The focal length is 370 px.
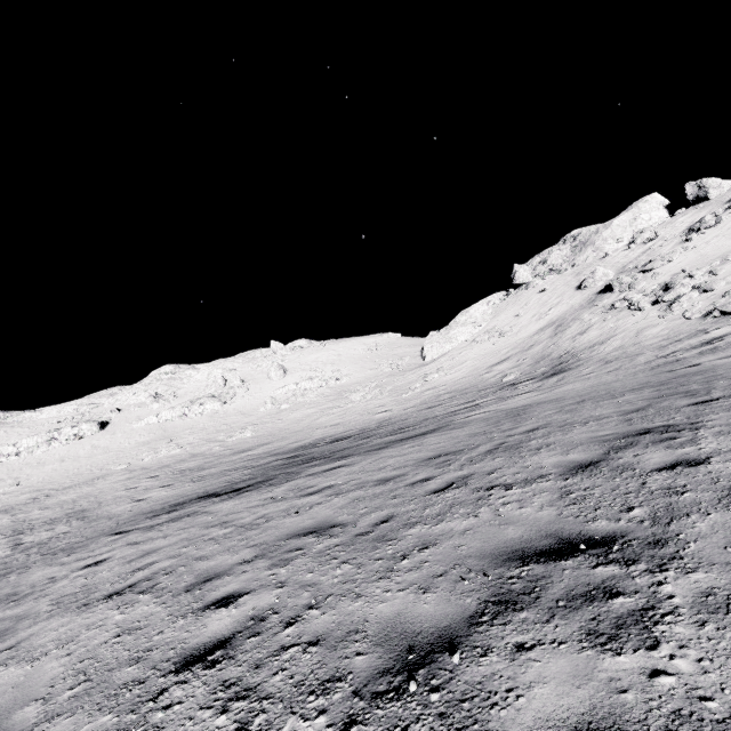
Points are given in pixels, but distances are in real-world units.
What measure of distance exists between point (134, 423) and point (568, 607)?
57.1 metres

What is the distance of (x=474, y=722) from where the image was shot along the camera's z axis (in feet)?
6.32

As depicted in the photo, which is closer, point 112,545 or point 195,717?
point 195,717

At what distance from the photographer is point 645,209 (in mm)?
41062

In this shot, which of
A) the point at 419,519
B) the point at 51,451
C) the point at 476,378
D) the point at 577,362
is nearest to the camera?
the point at 419,519

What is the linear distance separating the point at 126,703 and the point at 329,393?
142ft

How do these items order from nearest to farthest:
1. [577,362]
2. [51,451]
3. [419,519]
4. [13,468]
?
[419,519]
[577,362]
[13,468]
[51,451]

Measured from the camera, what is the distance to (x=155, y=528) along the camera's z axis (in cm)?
1130

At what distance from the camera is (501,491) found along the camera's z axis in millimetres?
5293

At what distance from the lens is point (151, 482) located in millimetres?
26734

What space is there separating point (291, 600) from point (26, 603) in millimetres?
7913

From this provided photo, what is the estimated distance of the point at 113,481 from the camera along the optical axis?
3123cm

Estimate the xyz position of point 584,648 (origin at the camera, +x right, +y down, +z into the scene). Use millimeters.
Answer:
(1304, 1686, 2180)

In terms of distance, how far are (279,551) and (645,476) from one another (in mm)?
5121

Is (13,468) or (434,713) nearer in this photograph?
(434,713)

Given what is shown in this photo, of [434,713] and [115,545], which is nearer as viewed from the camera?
[434,713]

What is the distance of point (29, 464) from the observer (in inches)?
1607

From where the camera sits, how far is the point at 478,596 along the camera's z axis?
2990mm

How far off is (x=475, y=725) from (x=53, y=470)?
5123 cm

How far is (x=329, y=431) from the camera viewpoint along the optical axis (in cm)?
2970

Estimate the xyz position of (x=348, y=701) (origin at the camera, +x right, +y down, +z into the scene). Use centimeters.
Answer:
(-11, 214, 232)

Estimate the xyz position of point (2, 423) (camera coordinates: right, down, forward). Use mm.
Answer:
(-54353, 8645, 54781)

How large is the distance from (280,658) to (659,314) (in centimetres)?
2994
